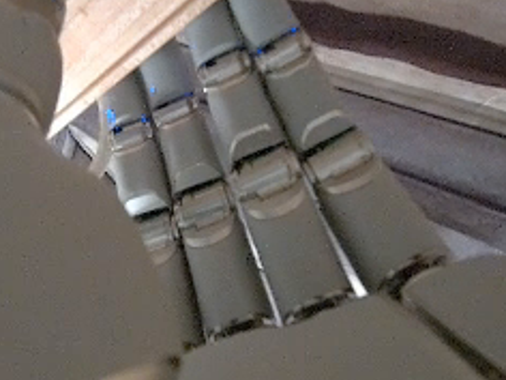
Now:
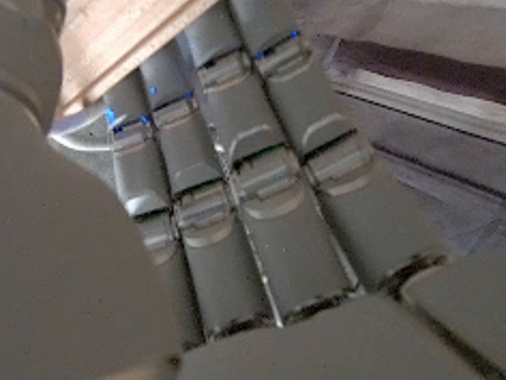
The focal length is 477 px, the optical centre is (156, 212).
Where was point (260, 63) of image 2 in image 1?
moved
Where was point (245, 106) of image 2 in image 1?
moved
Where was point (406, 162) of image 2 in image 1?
hidden
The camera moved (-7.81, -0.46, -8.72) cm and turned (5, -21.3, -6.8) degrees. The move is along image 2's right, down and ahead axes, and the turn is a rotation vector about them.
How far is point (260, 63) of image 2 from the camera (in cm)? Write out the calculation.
Same point in image 1: it moved, so can't triangulate
Estimated depth ≈ 12.3 cm
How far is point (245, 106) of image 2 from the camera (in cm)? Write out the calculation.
Same point in image 1: it moved, so can't triangulate
Estimated depth ≈ 12.0 cm
